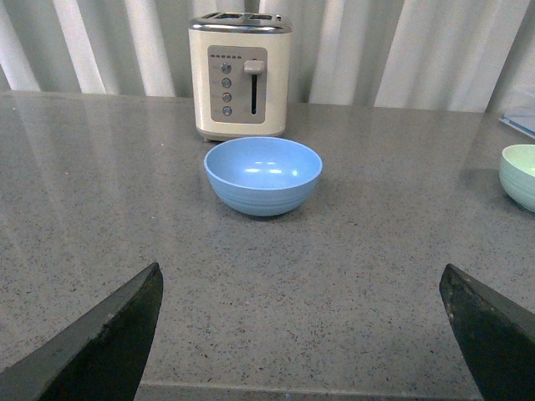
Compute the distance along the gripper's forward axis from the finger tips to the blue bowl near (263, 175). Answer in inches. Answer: 12.9
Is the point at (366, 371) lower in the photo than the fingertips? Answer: yes
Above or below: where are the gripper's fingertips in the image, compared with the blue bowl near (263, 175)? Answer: below
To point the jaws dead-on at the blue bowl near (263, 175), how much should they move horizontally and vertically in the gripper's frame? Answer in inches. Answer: 0.5 left / 4.6 down
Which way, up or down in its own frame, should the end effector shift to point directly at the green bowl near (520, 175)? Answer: down
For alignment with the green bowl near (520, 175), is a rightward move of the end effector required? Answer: yes
